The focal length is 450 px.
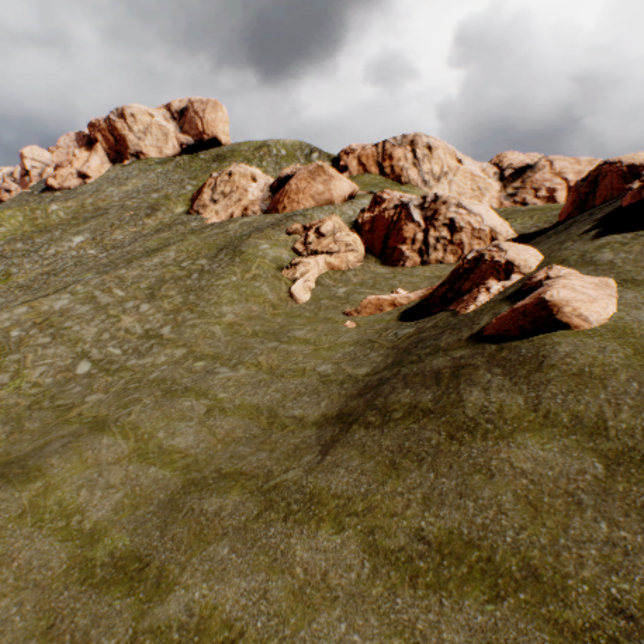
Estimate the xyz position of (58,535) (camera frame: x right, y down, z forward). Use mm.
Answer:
(-6549, 5260, 10847)

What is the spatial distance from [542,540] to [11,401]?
21907 mm

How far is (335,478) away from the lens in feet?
34.5

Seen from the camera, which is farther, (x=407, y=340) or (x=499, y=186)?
(x=499, y=186)

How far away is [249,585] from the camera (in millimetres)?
8423

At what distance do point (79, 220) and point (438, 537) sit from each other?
2406 inches

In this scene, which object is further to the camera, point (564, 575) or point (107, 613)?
point (107, 613)

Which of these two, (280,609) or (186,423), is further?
(186,423)

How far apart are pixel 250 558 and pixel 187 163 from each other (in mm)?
74997

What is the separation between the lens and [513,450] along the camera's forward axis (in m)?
9.54

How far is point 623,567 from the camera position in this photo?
720 centimetres

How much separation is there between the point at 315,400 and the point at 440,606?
8.55 metres

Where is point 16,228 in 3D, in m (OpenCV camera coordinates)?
(-38.71, -11.88, 54.35)

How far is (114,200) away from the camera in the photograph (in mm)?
63508

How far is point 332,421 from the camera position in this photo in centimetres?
1327

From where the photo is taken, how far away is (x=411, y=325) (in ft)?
66.2

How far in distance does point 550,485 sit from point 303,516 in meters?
4.89

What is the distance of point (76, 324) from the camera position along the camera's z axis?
27.0 metres

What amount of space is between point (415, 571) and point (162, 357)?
57.6 ft

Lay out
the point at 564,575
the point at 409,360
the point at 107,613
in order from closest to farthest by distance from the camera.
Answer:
the point at 564,575 → the point at 107,613 → the point at 409,360

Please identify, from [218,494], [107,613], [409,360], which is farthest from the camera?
[409,360]

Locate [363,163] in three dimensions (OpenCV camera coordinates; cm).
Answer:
(594, -2344, 6648)

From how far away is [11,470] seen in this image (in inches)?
544
